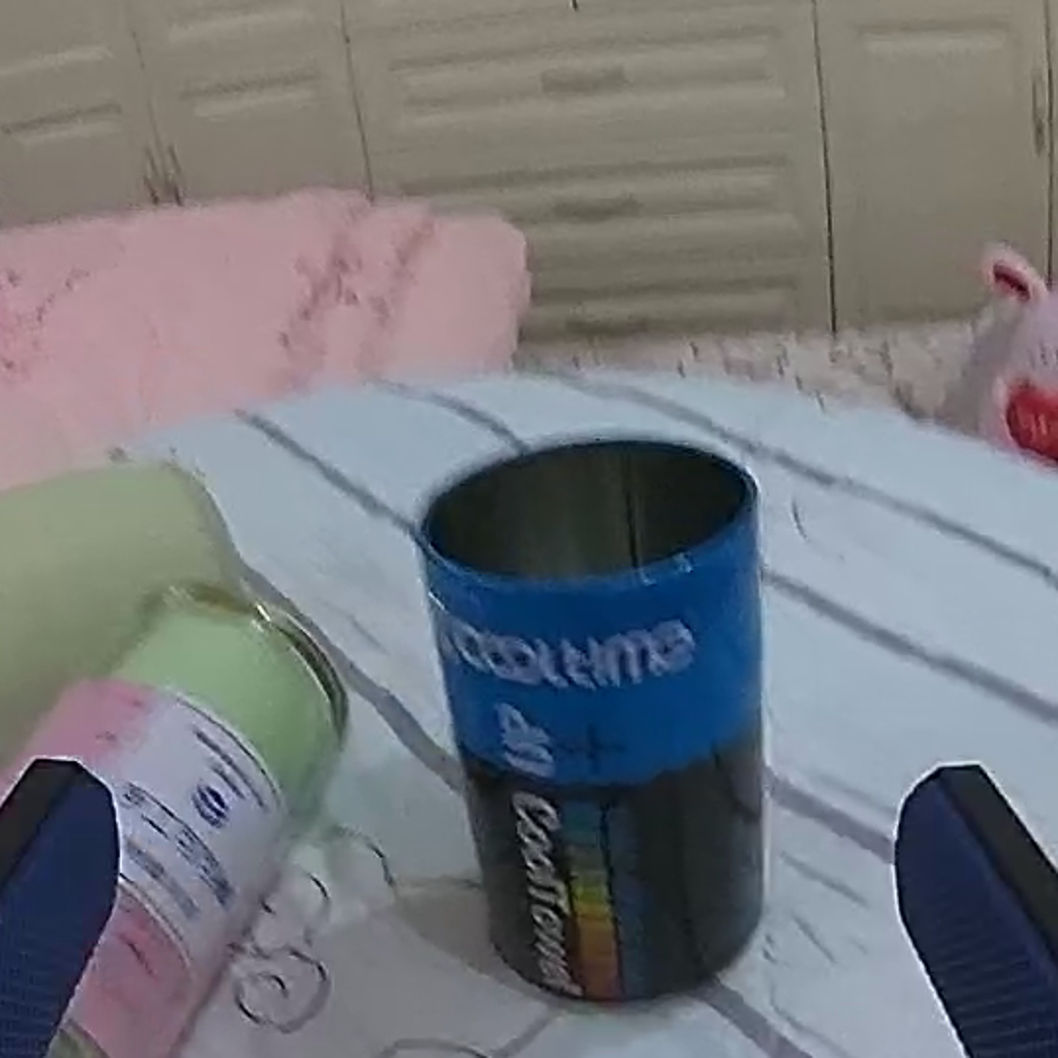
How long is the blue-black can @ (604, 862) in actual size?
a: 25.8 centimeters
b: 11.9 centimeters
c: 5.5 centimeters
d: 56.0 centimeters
b: 11.9 centimeters

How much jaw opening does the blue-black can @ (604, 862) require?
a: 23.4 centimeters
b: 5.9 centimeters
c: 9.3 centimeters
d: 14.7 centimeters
b: 5.9 centimeters

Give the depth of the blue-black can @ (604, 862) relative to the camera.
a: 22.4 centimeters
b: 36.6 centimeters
a: 22.4 centimeters

